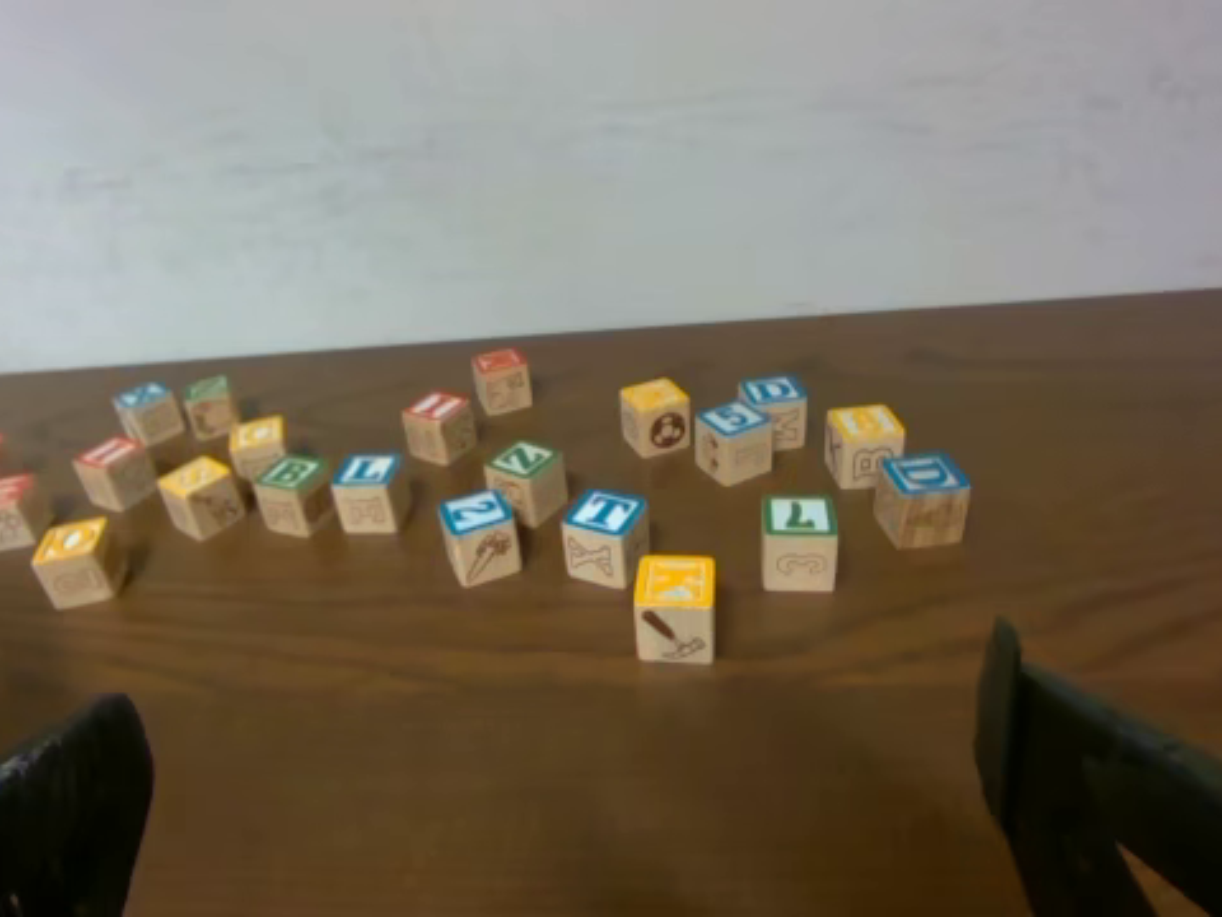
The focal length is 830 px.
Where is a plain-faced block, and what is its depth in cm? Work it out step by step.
Pixel: (922, 492)
Opposite edges: (921, 454), (921, 546)
Apparent span = 546 − 454 = 92 px
Actual span ≈ 4.1 cm
Distance = focal length × actual span ÷ apparent span = 830 × 4.1 ÷ 92 = 37.0 cm
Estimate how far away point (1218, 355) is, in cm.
47.8
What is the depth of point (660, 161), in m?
0.552
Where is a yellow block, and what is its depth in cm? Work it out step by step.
Pixel: (673, 576)
Opposite edges: (637, 582), (714, 582)
Apparent span = 714 − 637 = 77 px
Actual span ≈ 2.9 cm
Distance = focal length × actual span ÷ apparent span = 830 × 2.9 ÷ 77 = 31.3 cm
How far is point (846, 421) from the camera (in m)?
0.409
